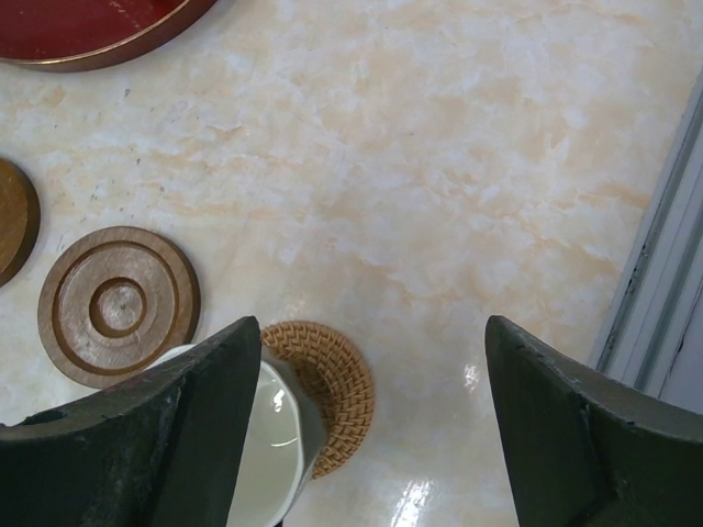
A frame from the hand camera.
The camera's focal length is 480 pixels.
Looking down the gripper's axis, how far ahead of the tips is the woven coaster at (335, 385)?
a) 5.7 cm
b) 3.3 cm
c) 17.6 cm
d) 10.0 cm
a

Which side of the fingers is the woven coaster on, and how far over?
a) right 2.7 cm
b) left 2.7 cm
b

